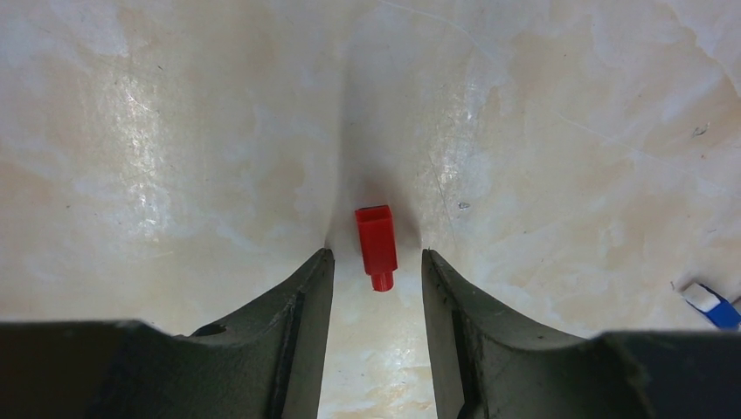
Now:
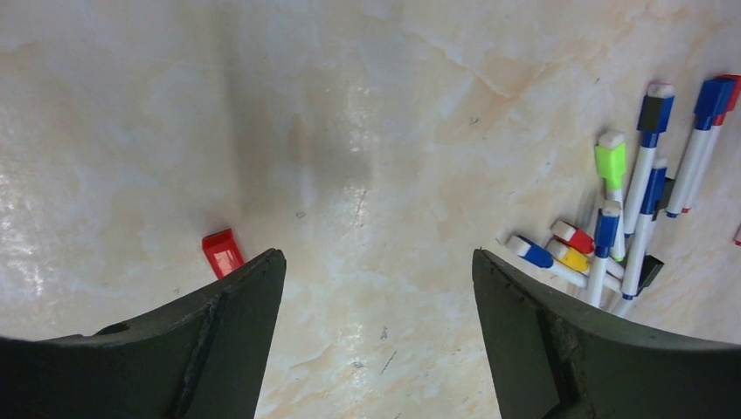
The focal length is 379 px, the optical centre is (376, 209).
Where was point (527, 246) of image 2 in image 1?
[715, 301]
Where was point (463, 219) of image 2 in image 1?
[641, 250]
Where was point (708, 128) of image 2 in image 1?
out of view
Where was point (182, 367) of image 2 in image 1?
on the gripper
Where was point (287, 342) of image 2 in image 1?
[406, 341]
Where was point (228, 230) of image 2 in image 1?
[384, 207]
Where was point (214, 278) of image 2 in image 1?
[354, 257]
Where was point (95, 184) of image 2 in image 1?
[269, 128]
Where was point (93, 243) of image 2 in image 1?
[250, 191]
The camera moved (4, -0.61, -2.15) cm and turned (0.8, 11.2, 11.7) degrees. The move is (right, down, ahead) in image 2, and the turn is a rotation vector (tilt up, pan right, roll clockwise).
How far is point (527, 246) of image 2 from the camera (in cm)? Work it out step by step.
Same point in image 1: (715, 301)
Lens distortion: small
Without the rotation = (715, 301) rotated by (-0.8, -11.2, -11.7) degrees = (611, 239)
Parallax in x = 611 - 527 = 84 px
Pixels from centre = 611 - 376 = 235 px
Depth = (focal length · move right - pixels from centre · move ahead) / parallax = (379 · 4 - 235 · (-2.15)) / 84 = (1516 - (-505.25)) / 84 = 2021.25 / 84 = 24.1 cm
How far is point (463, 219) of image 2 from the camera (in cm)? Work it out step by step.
Same point in image 1: (641, 250)
Lens distortion: small
Without the rotation = (641, 250) rotated by (-0.8, -11.2, -11.7) degrees = (546, 209)
Parallax in x = 546 - 463 = 83 px
Pixels from centre = 546 - 376 = 170 px
Depth = (focal length · move right - pixels from centre · move ahead) / parallax = (379 · 4 - 170 · (-2.15)) / 83 = (1516 - (-365.5)) / 83 = 1881.5 / 83 = 22.7 cm
